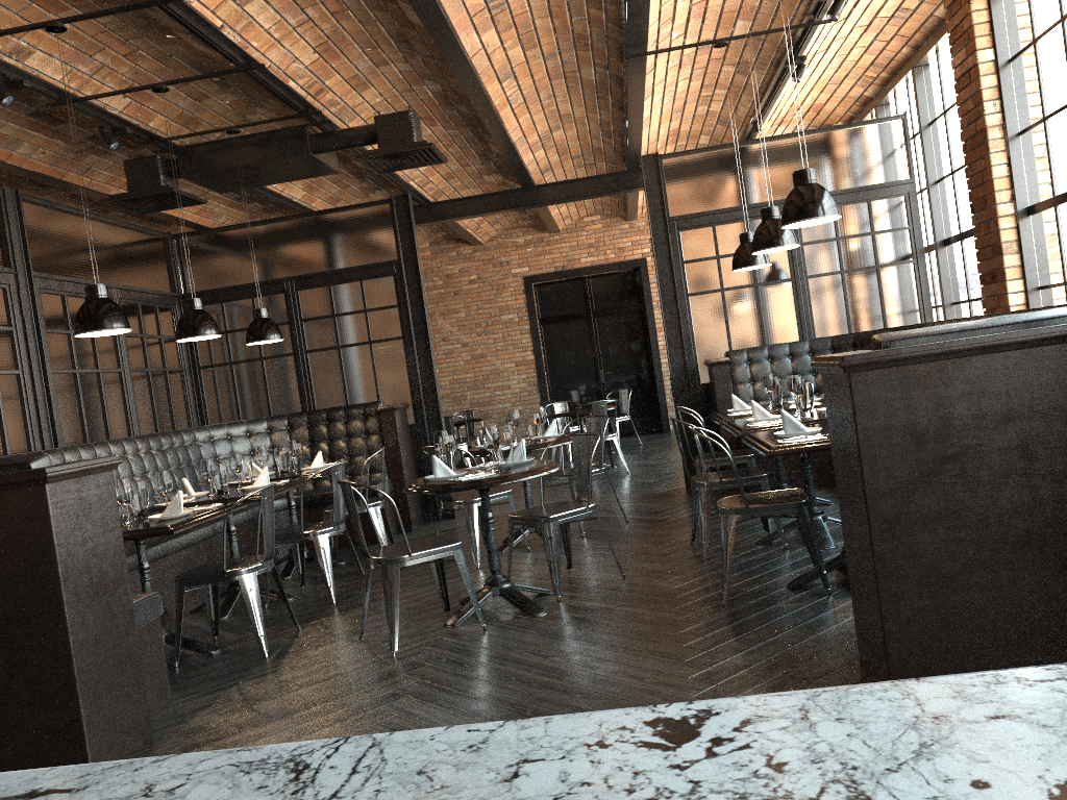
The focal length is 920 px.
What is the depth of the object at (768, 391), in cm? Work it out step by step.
Endpoints: (770, 374), (770, 407)
True size ≈ 24.6 cm
Size in pixels = 407 − 374 = 33 px
Distance from the camera = focal length × true size / size in pixels = 920 × 24.6 / 33 = 685.8 cm
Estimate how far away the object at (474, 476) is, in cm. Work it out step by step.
Endpoints: (445, 479), (497, 474)
True size ≈ 26.8 cm
Size in pixels = √((497 − 445)² + (479 − 474)²) = 52 px
Distance from the camera = focal length × true size / size in pixels = 920 × 26.8 / 52 = 474.2 cm
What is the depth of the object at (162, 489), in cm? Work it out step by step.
Endpoints: (159, 471), (166, 503)
True size ≈ 18.1 cm
Size in pixels = √((166 − 159)² + (503 − 471)²) = 33 px
Distance from the camera = focal length × true size / size in pixels = 920 × 18.1 / 33 = 504.6 cm
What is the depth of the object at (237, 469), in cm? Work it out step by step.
Endpoints: (236, 454), (236, 488)
True size ≈ 22.4 cm
Size in pixels = 488 − 454 = 34 px
Distance from the camera = focal length × true size / size in pixels = 920 × 22.4 / 34 = 606.1 cm
